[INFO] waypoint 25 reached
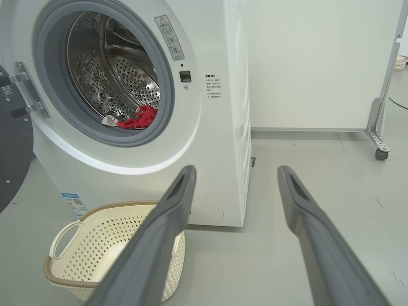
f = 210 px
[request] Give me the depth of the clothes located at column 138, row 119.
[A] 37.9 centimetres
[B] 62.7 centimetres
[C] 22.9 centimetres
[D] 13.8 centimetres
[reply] B
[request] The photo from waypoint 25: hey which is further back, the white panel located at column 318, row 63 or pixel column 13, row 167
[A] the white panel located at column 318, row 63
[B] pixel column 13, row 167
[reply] A
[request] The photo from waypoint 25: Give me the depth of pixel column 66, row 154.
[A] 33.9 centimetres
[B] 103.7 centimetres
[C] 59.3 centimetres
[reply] C
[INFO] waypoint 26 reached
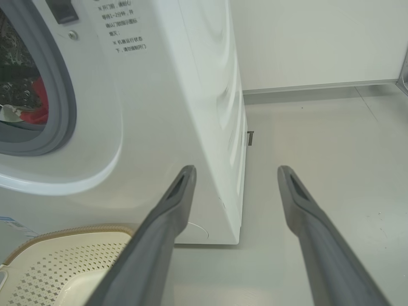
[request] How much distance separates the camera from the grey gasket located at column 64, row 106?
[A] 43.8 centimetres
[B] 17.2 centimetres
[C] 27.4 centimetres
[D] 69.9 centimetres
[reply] C
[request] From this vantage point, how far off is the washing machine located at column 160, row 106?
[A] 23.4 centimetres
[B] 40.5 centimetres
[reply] A
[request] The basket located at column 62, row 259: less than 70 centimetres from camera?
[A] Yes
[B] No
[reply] A
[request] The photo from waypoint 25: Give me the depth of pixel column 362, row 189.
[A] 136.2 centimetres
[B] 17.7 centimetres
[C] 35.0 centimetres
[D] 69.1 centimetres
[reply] D
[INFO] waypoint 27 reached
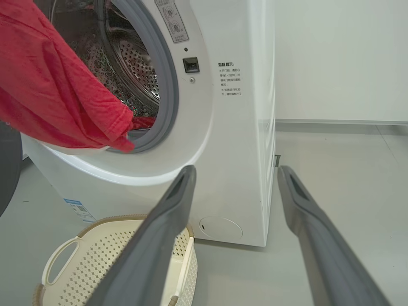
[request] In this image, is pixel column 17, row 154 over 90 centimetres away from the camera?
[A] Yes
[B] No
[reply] B
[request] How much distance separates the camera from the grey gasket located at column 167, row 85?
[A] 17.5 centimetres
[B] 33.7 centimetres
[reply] B
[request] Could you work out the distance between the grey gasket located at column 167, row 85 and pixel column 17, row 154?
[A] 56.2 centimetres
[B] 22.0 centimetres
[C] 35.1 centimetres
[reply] C
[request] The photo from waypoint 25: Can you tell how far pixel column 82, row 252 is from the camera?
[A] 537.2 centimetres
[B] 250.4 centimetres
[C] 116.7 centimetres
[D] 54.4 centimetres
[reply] D
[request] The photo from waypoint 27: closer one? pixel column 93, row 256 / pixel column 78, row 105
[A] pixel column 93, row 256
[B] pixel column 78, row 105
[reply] B
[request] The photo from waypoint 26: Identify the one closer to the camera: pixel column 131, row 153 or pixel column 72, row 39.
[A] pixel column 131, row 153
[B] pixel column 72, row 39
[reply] B
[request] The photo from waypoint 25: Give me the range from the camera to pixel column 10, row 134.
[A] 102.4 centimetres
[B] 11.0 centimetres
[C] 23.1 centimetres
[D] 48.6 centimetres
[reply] D
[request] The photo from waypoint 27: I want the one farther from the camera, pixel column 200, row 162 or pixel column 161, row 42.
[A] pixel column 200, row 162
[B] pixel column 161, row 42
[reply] A
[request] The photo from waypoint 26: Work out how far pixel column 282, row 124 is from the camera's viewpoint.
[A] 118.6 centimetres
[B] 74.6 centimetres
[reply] B
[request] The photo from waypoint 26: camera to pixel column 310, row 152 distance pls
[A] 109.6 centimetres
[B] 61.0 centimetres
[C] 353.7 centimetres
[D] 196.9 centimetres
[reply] B
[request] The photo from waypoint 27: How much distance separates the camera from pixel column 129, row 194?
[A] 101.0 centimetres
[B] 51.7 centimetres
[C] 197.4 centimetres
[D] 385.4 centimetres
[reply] B
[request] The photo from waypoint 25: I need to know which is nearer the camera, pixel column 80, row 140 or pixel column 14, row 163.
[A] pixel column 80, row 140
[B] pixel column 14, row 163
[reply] B
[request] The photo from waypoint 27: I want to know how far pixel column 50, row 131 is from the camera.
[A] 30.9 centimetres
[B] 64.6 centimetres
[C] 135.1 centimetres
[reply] A
